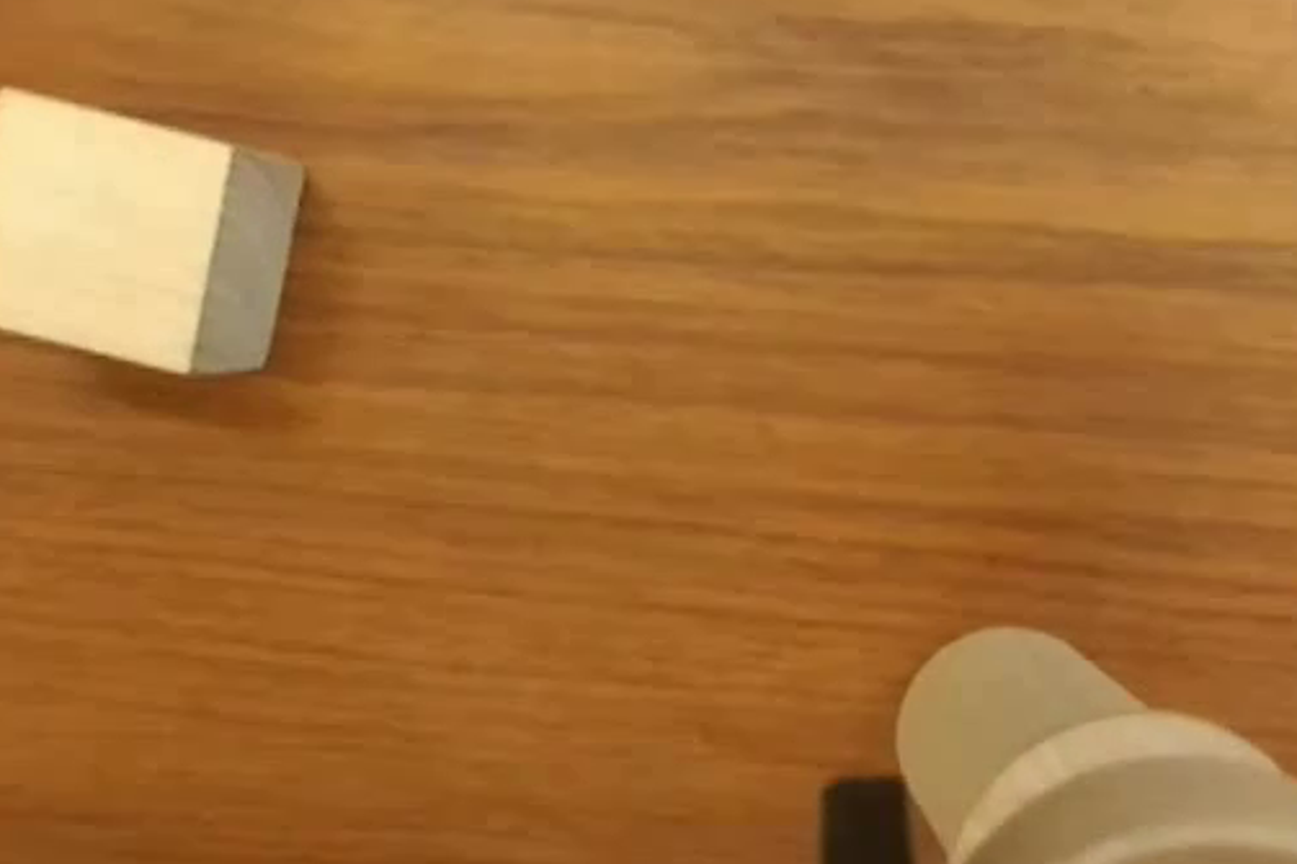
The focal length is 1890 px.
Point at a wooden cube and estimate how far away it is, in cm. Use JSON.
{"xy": [127, 212], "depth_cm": 23.8}
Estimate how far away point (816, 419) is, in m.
0.267
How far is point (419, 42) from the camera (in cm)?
26.1
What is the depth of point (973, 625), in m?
0.271
